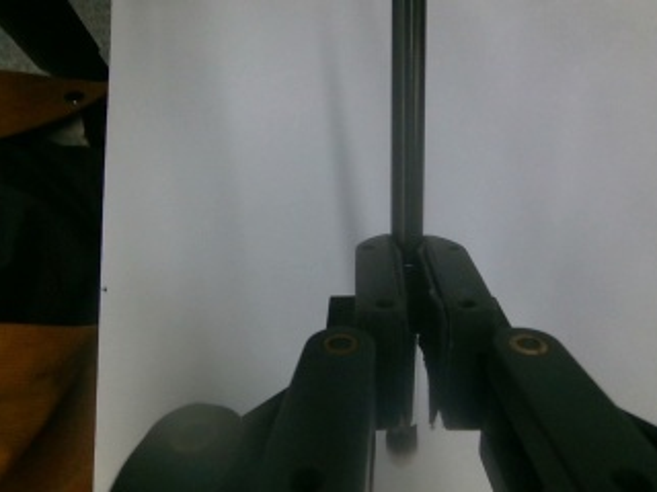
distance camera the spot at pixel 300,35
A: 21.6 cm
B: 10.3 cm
A: 21.6 cm
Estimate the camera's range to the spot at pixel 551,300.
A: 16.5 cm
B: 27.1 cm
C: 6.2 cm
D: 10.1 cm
A: 16.5 cm
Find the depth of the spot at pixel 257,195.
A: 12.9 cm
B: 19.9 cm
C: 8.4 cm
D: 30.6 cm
B: 19.9 cm
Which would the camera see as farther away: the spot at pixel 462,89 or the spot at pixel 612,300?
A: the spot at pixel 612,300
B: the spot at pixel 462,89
B: the spot at pixel 462,89
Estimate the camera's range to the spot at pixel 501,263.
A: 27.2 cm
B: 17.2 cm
B: 17.2 cm
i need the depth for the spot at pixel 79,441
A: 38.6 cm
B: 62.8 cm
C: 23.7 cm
C: 23.7 cm
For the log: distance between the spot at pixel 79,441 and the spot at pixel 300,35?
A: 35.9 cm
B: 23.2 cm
B: 23.2 cm
